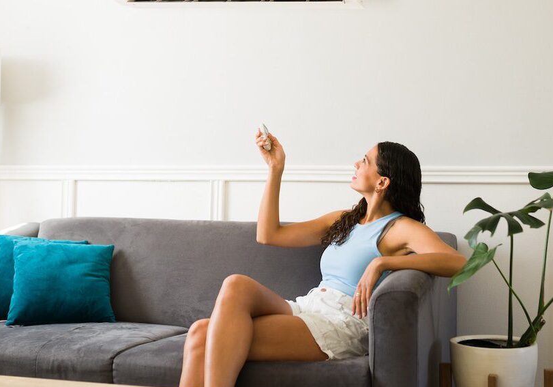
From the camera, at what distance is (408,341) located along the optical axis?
1.93m

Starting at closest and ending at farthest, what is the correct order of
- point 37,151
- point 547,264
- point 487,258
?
point 487,258
point 547,264
point 37,151

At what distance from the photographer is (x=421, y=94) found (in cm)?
300

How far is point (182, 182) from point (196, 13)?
74 centimetres

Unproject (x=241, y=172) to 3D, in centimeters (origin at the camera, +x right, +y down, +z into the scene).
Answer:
(-15, -9, 314)

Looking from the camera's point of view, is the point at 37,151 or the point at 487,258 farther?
the point at 37,151

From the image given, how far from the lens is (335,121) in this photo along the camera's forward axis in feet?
10.1

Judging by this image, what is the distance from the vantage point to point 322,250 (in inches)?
105

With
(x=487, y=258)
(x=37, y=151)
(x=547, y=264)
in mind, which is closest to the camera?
(x=487, y=258)

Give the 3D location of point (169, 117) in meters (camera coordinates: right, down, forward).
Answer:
(-0.47, -0.33, 3.25)

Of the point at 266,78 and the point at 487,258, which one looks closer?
the point at 487,258

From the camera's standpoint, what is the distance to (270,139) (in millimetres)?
2629

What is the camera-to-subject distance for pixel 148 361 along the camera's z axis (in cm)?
216

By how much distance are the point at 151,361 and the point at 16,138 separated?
5.62 ft

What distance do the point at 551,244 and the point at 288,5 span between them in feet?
4.73

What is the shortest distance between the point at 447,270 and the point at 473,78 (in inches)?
41.9

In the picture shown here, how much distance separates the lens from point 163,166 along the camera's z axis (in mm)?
3234

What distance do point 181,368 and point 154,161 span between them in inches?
52.7

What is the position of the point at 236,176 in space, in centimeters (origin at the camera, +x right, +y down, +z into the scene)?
(-17, -7, 315)

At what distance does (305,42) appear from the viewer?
3.12 m

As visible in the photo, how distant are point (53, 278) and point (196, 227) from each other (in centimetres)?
55

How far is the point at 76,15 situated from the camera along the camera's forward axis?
133 inches

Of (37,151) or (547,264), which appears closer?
(547,264)
